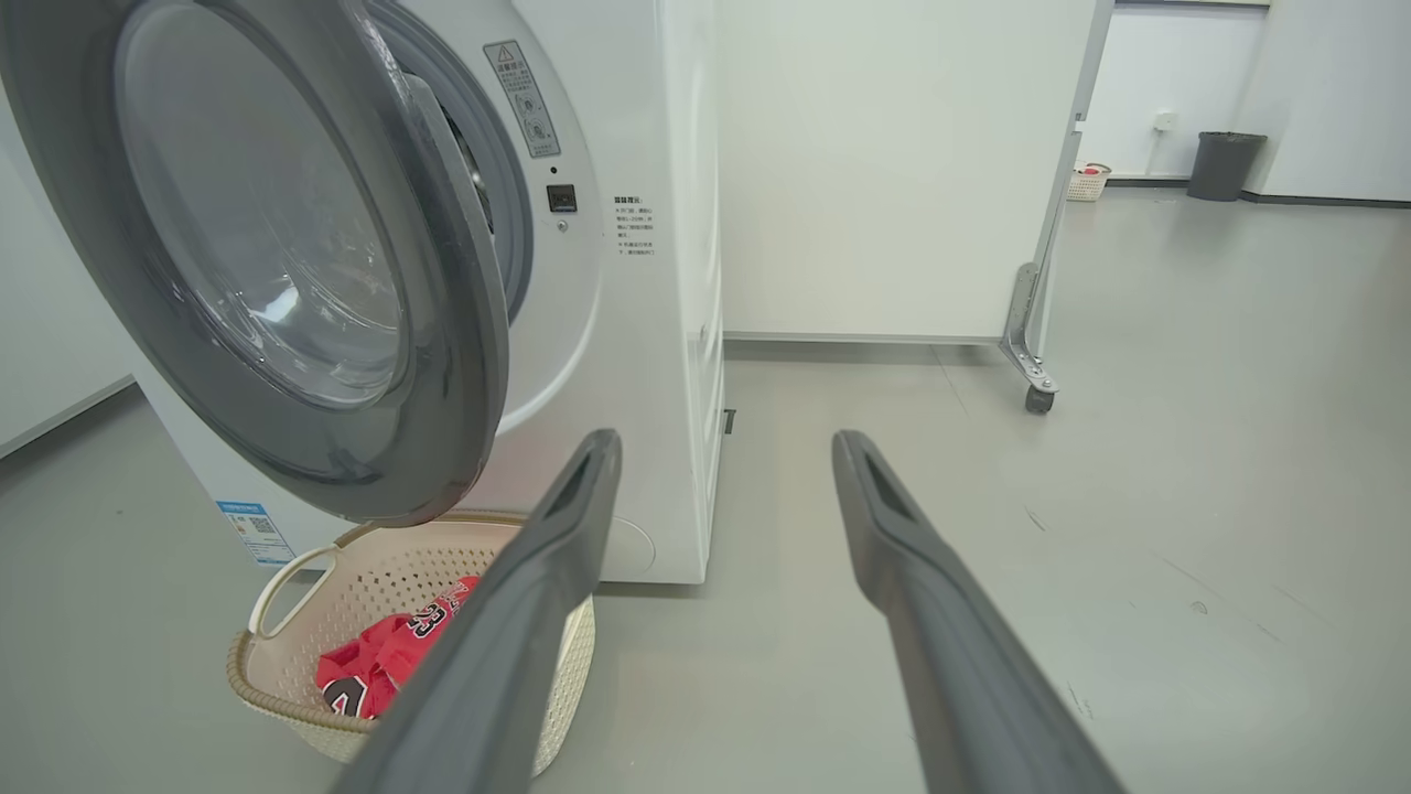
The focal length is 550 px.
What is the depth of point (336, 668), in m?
0.480
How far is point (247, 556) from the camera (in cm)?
71.8
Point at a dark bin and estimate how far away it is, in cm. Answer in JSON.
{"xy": [1224, 165], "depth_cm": 236.5}
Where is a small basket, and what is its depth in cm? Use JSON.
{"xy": [1090, 182], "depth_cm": 240.8}
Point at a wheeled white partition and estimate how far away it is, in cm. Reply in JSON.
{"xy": [1031, 364], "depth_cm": 100.2}
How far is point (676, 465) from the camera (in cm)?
53.0
